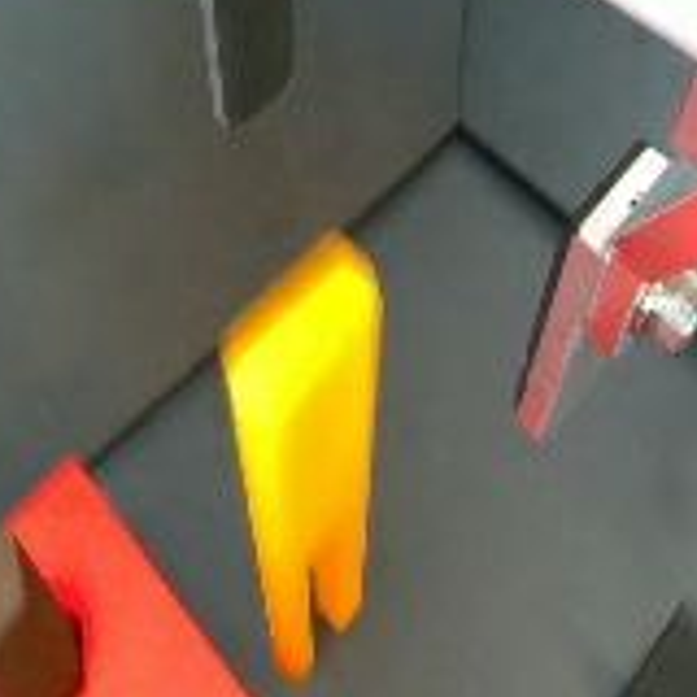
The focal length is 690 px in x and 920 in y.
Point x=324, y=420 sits 6.7 inches from the camera.
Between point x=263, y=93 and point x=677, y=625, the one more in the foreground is point x=263, y=93.
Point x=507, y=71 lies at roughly 15.3 inches from the camera.
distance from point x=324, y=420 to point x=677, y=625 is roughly 6.2 inches
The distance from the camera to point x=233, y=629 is 10.8 inches.
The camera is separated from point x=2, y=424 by 11.0 inches.
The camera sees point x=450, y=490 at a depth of 12.0 inches.
